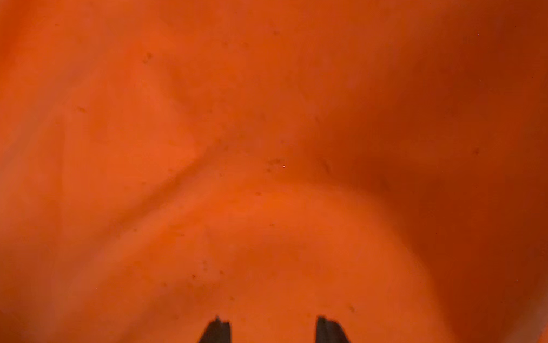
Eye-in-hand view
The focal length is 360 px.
- farther target (the surface at (x=315, y=247), the surface at (x=138, y=248)): the surface at (x=138, y=248)
- depth of the surface at (x=226, y=113): 14 centimeters
- the surface at (x=281, y=167) z-depth: 14 centimeters
- viewer distance to the surface at (x=172, y=211): 16 centimeters
- distance from camera to the surface at (x=311, y=237): 15 centimeters
- the surface at (x=403, y=336) depth: 14 centimeters
- the surface at (x=315, y=247) → the surface at (x=281, y=167) length: 3 centimeters
